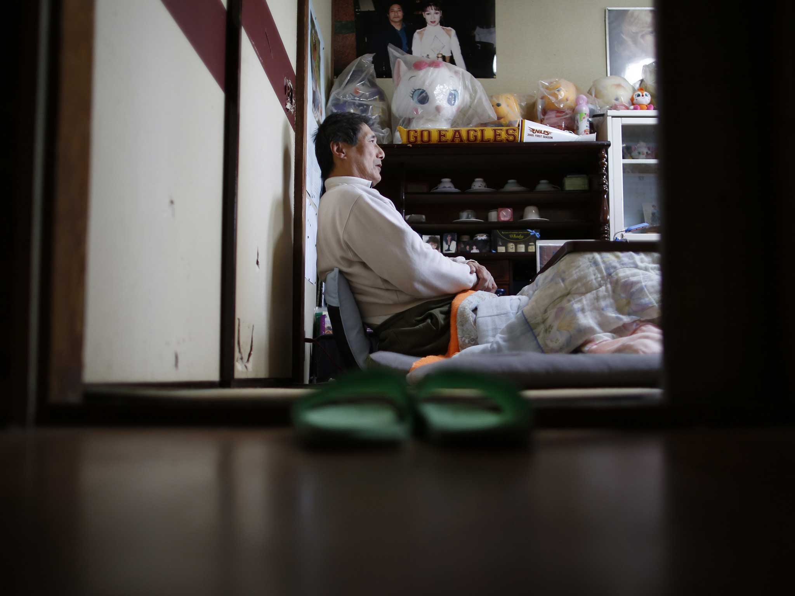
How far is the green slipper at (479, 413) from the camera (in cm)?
49.9
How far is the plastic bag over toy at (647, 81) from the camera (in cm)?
346.5
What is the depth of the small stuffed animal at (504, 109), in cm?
340.4
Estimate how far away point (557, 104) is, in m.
3.391
